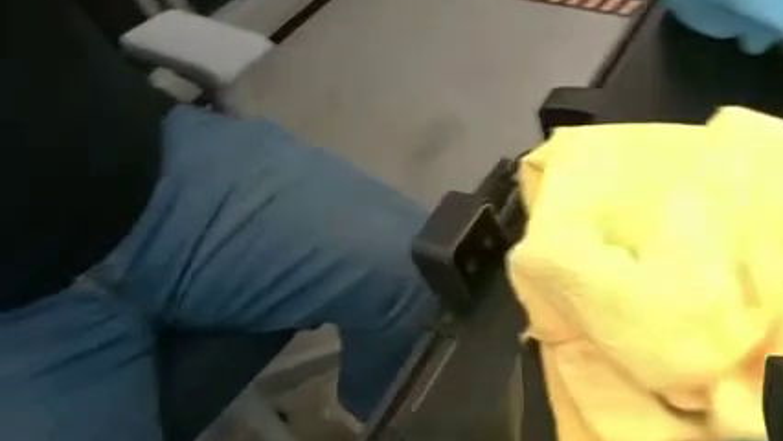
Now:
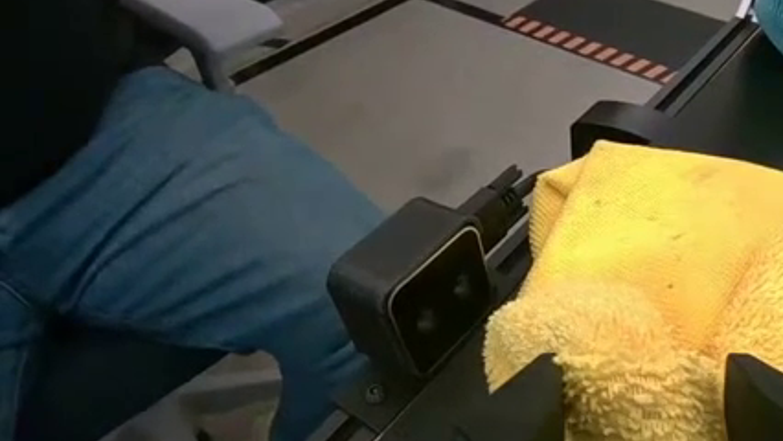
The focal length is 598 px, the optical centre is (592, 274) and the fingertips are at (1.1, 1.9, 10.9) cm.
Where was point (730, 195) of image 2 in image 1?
[652, 150]
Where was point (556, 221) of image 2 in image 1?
[538, 188]
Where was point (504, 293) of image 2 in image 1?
[513, 239]
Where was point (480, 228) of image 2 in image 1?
[493, 203]
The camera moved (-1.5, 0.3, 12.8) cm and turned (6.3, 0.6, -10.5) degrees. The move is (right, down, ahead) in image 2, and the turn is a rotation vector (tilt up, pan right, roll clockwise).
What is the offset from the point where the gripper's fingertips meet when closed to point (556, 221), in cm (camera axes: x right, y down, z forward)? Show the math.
Match in image 1: (538, 188)
Lens distortion: small
With the camera's turn undone = (538, 188) rotated by (-6.3, -0.6, 10.5) degrees = (543, 245)
Shift in y = 245 - 221 = 24 px
Pixels from centre = 245 - 274 = -29 px
Depth = (focal length × move down - pixels from centre × move ahead) / shift = (598 × 0.3 - (-29) × 12.8) / 24 = (179.4 - (-371.2)) / 24 = 550.6 / 24 = 22.9 cm
Right of the camera = (x - centre x) × depth / focal length = (556 - 592) × 22.9 / 598 = -1.4 cm
Down from the camera = (y - centre y) × depth / focal length = (221 - 274) × 22.9 / 598 = -2.0 cm
Offset = (right, down, depth) - fingertips = (-1.4, -2.0, 22.9) - (1.1, 1.9, 10.9) = (-2.5, -3.9, 12.0) cm
If I closed now, would that point be between the fingertips? no
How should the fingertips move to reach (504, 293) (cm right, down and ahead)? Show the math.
Match in image 1: (513, 239)
Lens distortion: small
With the camera's turn undone = (513, 239) rotated by (-6.3, -0.6, 10.5) degrees = (508, 290)
Shift in x = 508 - 504 = 4 px, too small to triangulate
Estimated depth ≈ 23.2 cm
Right of the camera = (x - centre x) × depth / focal length = (504 - 592) × 23.2 / 598 = -3.4 cm
Down from the camera = (y - centre y) × depth / focal length = (293 - 274) × 23.2 / 598 = 0.7 cm
Offset = (right, down, depth) - fingertips = (-3.4, 0.7, 23.2) - (1.1, 1.9, 10.9) = (-4.5, -1.2, 12.3) cm
If I closed now, would that point be between the fingertips? no
